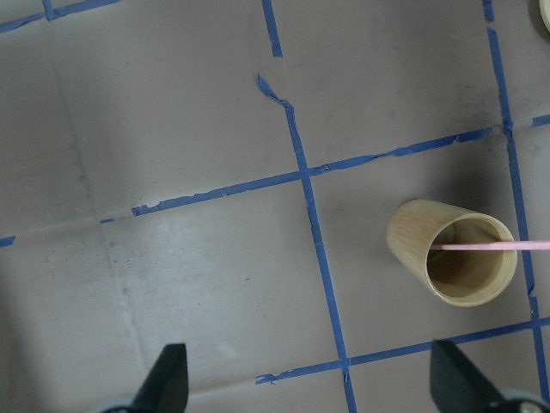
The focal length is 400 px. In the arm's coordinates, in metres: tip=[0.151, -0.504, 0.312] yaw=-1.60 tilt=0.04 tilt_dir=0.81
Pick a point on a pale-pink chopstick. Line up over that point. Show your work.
Pale-pink chopstick: pixel (504, 245)
Going straight down, the gripper lands at: (296, 238)
Offset right in the image ~ 0.178 m
Offset up in the image ~ 0.010 m
Image right, in the arm's axes = (cos(yaw), sin(yaw)) = (cos(-1.60), sin(-1.60)) = (-0.029, -1.000)
Image up, in the arm's axes = (-sin(yaw), cos(yaw)) = (1.000, -0.029)
Move = offset right * image right + offset up * image up = 0.178 * (-0.029, -1.000) + 0.010 * (1.000, -0.029) = (0.005, -0.178) m
Goal = tip + move = (0.151, -0.504) + (0.005, -0.178) = (0.156, -0.682) m
Distance to move = sqrt(0.005**2 + (-0.178)**2) = 0.178 m
Lined up before the move (within 0.02 m)? 0.178 >= 0.02, so no
